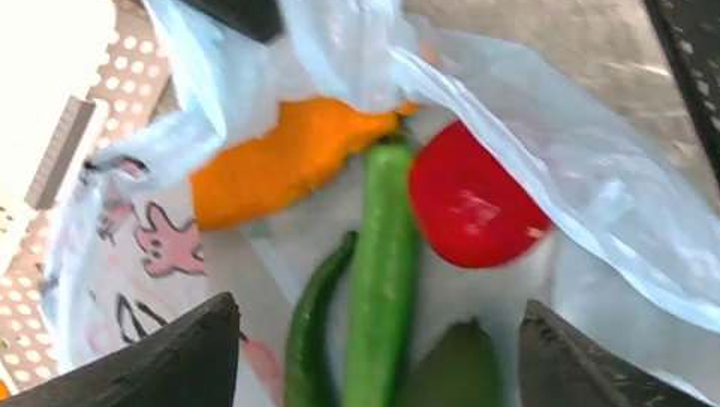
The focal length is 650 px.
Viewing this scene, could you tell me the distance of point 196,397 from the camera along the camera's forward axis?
11.6cm

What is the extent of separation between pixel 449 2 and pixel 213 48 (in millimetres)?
190

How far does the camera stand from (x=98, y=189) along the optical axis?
0.709ft

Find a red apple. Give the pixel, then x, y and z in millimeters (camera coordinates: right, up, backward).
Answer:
(473, 202), at (52, 0, -291)

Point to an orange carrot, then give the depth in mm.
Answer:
(283, 163), 386 mm

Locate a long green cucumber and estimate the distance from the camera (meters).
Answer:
(386, 232), 0.361 meters

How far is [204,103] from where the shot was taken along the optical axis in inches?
8.98

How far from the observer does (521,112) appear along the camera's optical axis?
1.063 ft

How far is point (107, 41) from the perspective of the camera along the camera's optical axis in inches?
15.95

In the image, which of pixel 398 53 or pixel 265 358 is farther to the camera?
pixel 265 358

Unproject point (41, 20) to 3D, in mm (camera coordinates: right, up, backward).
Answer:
(-250, 144, -532)

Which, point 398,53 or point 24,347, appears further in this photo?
point 24,347

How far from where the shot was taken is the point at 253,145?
39.5cm

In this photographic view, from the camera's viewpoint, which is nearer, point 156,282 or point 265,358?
point 156,282

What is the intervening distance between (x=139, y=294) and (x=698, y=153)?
26.9cm

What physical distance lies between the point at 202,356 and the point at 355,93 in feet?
0.628

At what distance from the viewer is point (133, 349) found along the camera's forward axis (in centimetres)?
10.9

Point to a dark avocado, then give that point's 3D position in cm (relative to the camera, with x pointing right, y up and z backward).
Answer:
[452,388], at (4.8, -9.5, -32.4)

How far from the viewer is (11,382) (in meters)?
0.423

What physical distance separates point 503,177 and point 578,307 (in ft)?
0.291

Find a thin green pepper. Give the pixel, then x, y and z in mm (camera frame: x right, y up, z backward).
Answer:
[309, 350], at (-30, -90, -393)

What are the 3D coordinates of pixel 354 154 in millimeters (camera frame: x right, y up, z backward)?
(-3, 29, -397)
